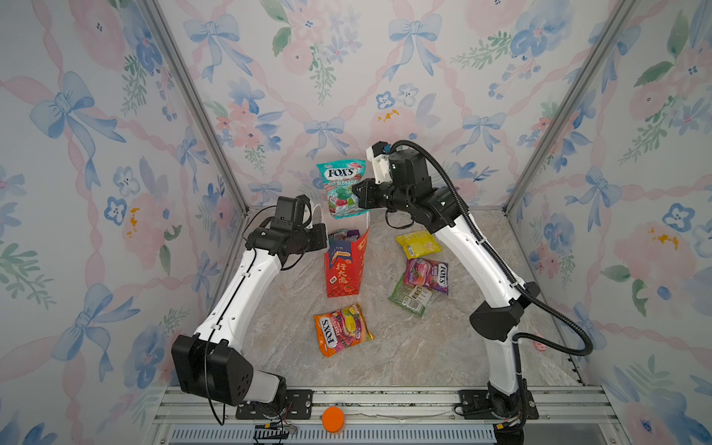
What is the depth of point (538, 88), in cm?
87.7
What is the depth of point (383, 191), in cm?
60.2
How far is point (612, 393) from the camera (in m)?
0.755
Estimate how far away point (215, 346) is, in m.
0.409
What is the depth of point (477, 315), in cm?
54.6
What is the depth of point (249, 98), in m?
0.902
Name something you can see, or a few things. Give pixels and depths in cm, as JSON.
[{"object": "orange round cap", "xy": [334, 417], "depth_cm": 65.3}, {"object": "aluminium front rail frame", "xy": [425, 418], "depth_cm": 73.7}]
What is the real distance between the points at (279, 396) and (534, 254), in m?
1.030
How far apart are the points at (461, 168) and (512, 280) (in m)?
0.725
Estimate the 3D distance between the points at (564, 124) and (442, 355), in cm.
85.9
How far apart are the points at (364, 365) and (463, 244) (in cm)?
51.9
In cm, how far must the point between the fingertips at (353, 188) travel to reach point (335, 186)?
6.0
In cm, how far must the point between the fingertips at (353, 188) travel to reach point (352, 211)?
7.0
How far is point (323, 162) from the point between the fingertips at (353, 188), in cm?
11.1
